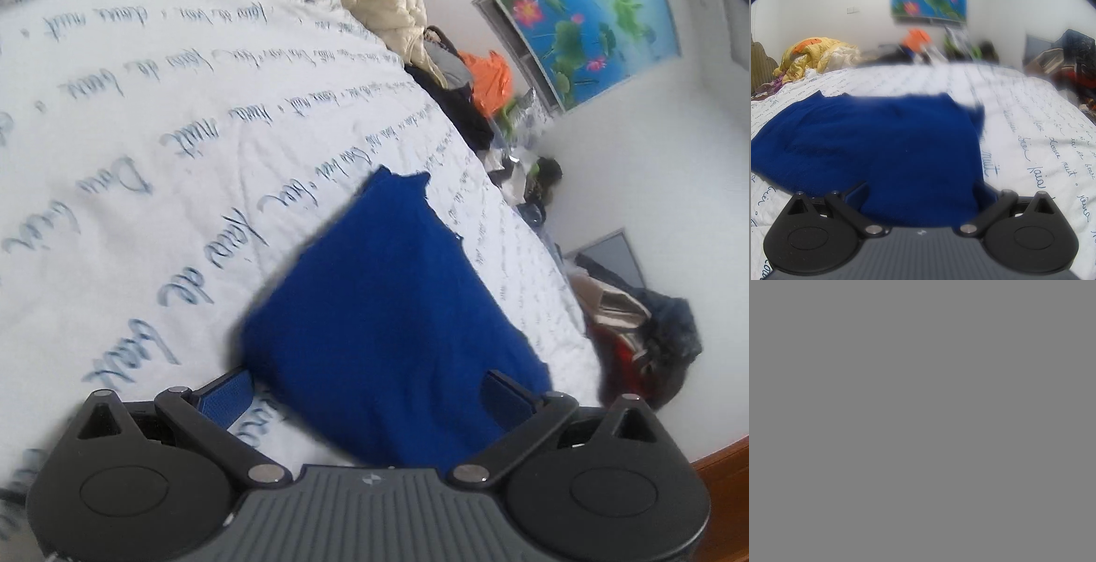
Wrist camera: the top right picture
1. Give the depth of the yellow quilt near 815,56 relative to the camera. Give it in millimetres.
712 millimetres.
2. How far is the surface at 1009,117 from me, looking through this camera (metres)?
0.282 metres.
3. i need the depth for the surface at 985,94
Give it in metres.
0.375 metres.
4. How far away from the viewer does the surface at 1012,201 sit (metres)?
0.072 metres.
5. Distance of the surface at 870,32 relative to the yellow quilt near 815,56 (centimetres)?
141.5 centimetres.
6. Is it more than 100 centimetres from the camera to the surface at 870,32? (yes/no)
Yes.
